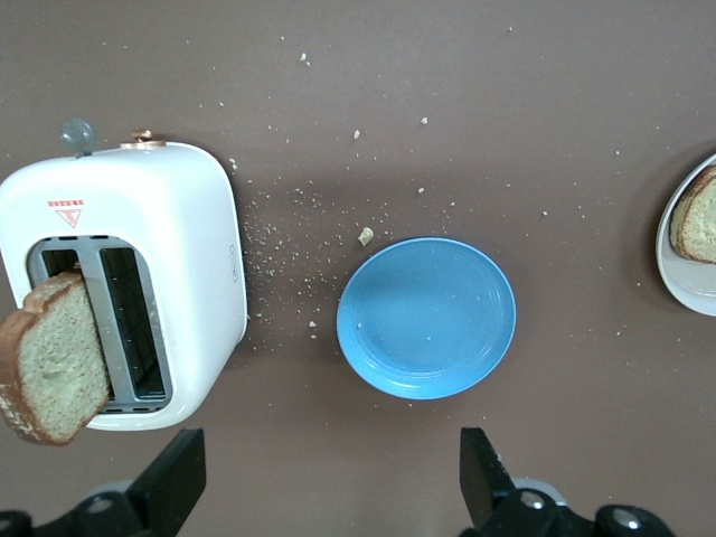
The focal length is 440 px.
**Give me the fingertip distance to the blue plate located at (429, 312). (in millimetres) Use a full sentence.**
The separation between the fingertips and the blue plate located at (429, 312) measures 340 millimetres.

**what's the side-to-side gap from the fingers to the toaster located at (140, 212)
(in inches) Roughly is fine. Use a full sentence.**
The left/right gap between the gripper fingers and the toaster located at (140, 212) measures 6 inches to the left.

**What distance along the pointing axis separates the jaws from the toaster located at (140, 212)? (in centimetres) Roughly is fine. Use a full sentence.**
Along the tool axis, the toaster located at (140, 212) sits beyond the tool tip by 14 centimetres.

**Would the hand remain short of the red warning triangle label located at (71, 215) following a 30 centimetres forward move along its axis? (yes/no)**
No.

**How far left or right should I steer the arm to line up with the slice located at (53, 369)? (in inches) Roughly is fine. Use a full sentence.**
The left/right gap between the gripper fingers and the slice located at (53, 369) measures 8 inches to the left.

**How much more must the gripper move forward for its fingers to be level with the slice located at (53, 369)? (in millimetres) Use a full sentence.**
The approach-axis offset between the TCP and the slice located at (53, 369) is 126 millimetres.

